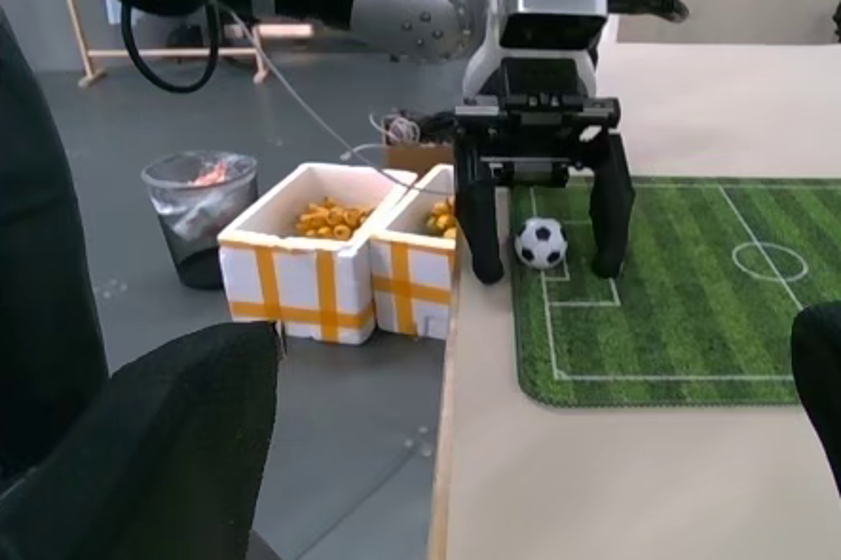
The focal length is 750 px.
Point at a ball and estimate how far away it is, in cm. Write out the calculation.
Pixel: (541, 245)
Edges: (515, 242), (566, 242)
Apparent size = 566 - 515 = 51 px
True size ~ 2.3 cm
Distance = focal length * true size / apparent size = 750 * 2.3 / 51 = 33.8 cm
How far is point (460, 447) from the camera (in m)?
0.24
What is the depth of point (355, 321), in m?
1.59
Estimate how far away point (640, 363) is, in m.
0.27
